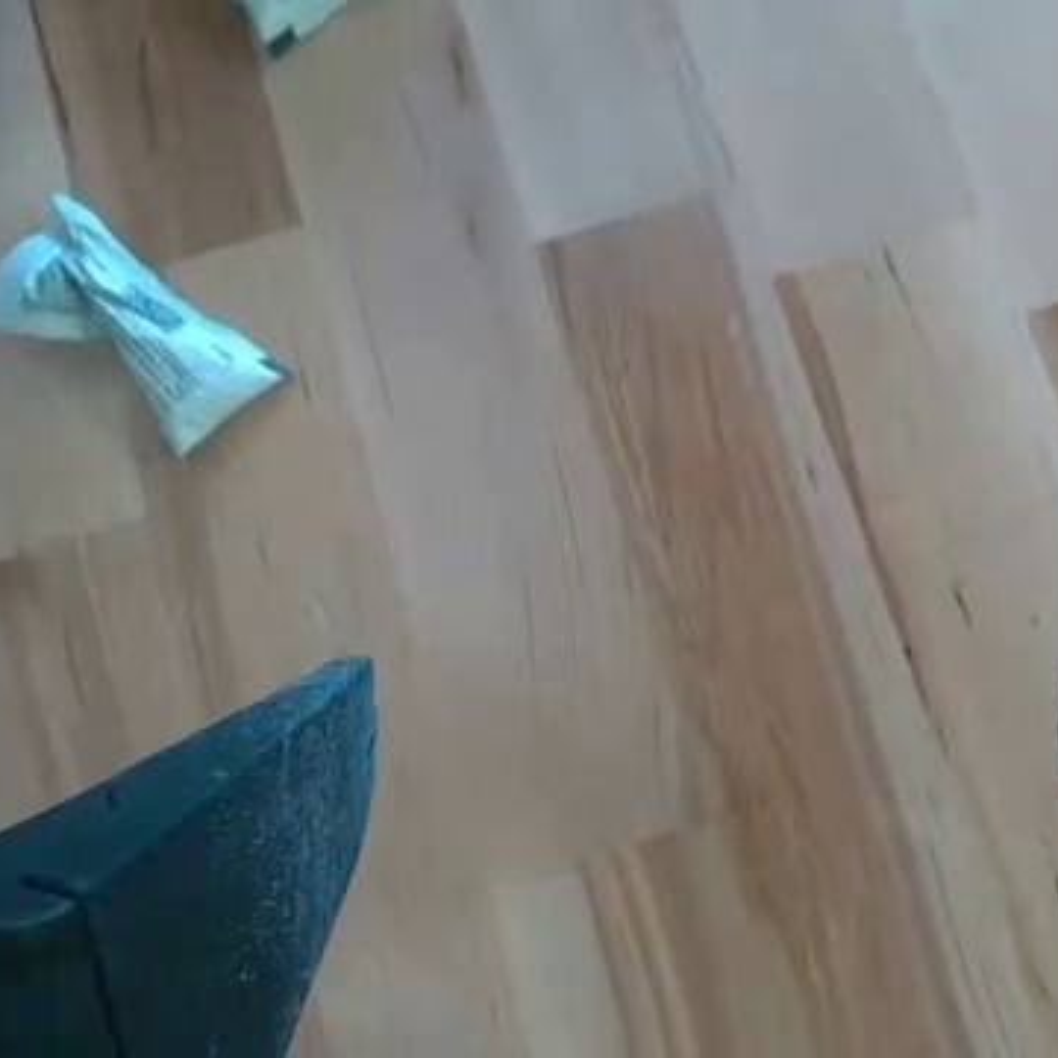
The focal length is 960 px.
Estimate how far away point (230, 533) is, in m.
0.18
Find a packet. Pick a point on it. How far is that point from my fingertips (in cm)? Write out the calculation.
Where the fingertips would meet: at (733, 695), depth ≈ 10.9 cm
Packet: at (72, 292), depth ≈ 17.9 cm
Ahead = object depth - fingertip depth = 17.9 - 10.9 = 7.0 cm
Right of the fingertips ≈ -11.9 cm
Down from the fingertips ≈ -6.4 cm
Total distance = √(ahead² + right² + down²) = √(7.0² + (-11.9)² + (-6.4)²) = 15.2 cm
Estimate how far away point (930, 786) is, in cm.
17.8
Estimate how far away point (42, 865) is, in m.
0.06
